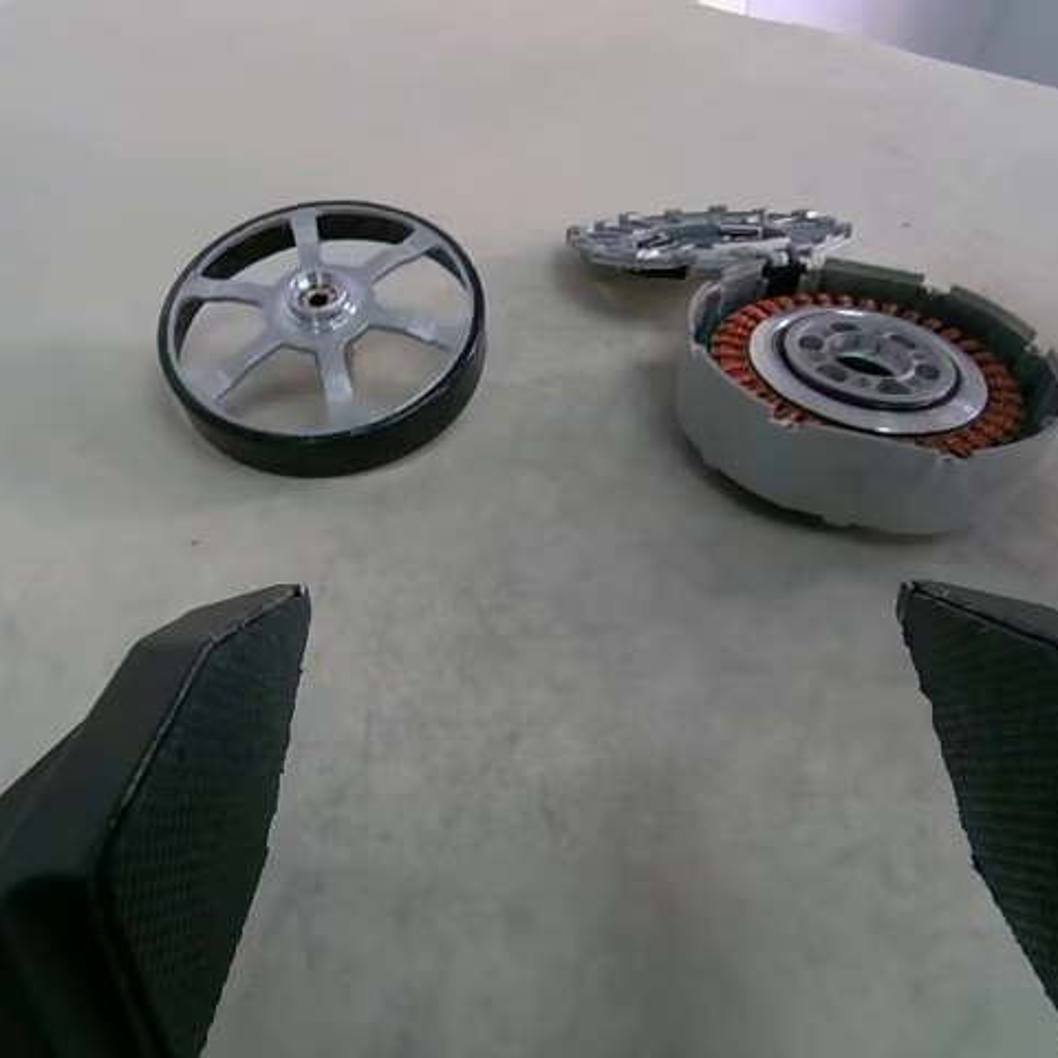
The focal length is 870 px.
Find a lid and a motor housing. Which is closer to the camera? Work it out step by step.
Lid: at (695, 239), depth ≈ 25.1 cm
Motor housing: at (873, 391), depth ≈ 18.7 cm
Comparison: 18.7 < 25.1
Closer: motor housing
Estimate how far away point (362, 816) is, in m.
0.14
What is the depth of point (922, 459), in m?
0.17
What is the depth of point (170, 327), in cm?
20.3
